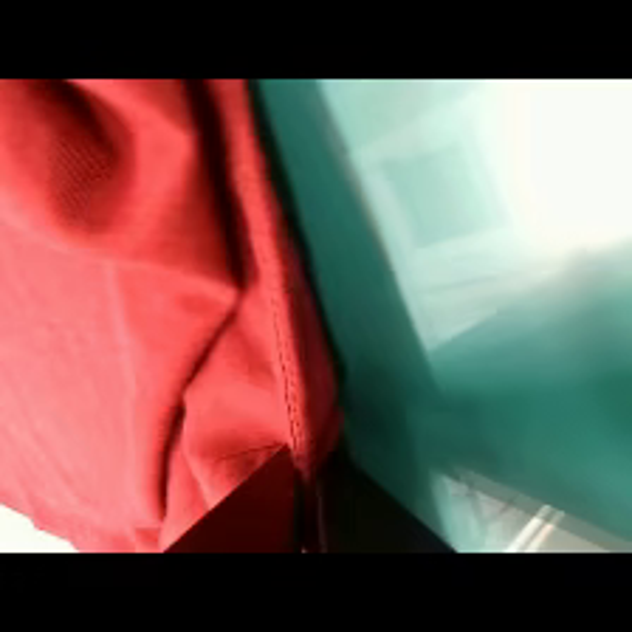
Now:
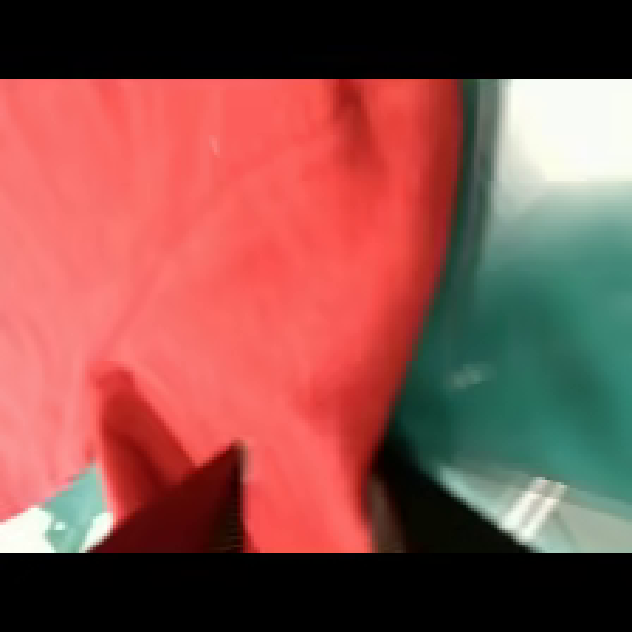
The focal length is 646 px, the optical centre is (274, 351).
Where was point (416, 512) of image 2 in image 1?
on the gripper
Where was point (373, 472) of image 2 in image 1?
on the gripper
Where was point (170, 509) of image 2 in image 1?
on the gripper
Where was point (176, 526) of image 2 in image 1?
on the gripper
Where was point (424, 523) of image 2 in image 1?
on the gripper
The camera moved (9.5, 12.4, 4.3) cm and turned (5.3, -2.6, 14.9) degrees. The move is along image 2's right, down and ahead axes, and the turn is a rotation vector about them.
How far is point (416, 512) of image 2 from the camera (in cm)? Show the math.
In image 1: it moves with the camera, so can't triangulate
Depth: about 12.1 cm
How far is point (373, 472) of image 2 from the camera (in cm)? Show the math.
In image 1: it moves with the camera, so can't triangulate
Depth: about 14.9 cm
